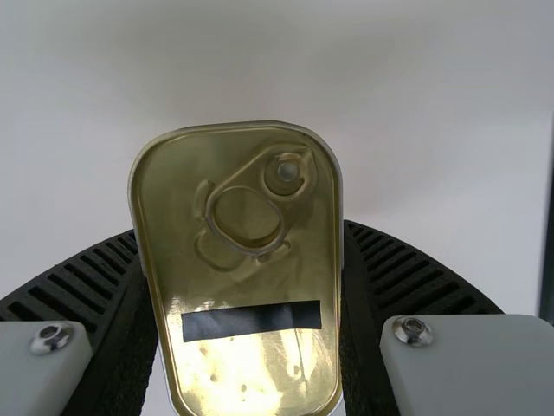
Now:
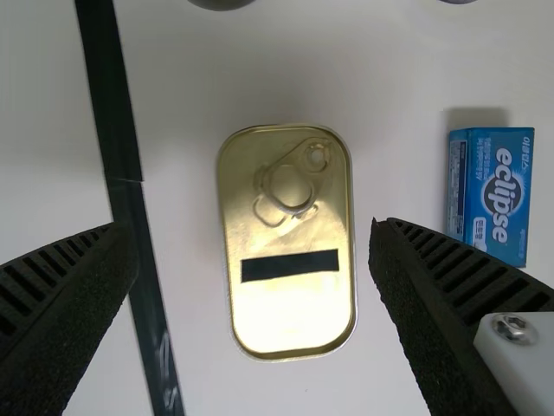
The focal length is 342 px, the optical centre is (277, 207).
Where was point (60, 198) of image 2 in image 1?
[513, 143]
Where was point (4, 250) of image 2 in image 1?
[454, 183]
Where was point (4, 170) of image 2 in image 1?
[474, 113]
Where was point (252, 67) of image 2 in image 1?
out of view
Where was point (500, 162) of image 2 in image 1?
out of view
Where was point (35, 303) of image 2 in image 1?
on the gripper
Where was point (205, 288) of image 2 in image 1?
out of view
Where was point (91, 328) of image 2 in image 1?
on the gripper
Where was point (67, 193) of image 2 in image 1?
[521, 140]
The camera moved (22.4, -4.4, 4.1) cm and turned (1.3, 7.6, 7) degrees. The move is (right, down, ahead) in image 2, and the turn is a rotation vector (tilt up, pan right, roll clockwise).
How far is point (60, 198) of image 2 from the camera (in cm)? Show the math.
Match in image 1: (513, 143)
Lens distortion: small
Corrected for the turn = (513, 143) rotated by (-1.3, -7.6, -7) degrees = (442, 132)
Disparity in x = 442 − 60 = 382 px
Pixels from centre = 442 − 277 = 165 px
Depth = (focal length × move right − pixels from centre × move ahead) ÷ disparity = (342 × 22.4 − 165 × 4.1) ÷ 382 = (7660.8 − 676.5) ÷ 382 = 6984.3 ÷ 382 = 18.3 cm
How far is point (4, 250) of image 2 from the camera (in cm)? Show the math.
Match in image 1: (454, 183)
Lens distortion: small
Corrected for the turn = (454, 183) rotated by (-1.3, -7.6, -7) degrees = (396, 174)
Disparity in x = 396 − 4 = 392 px
Pixels from centre = 396 − 277 = 119 px
Depth = (focal length × move right − pixels from centre × move ahead) ÷ disparity = (342 × 22.4 − 119 × 4.1) ÷ 392 = (7660.8 − 487.9) ÷ 392 = 7172.9 ÷ 392 = 18.3 cm
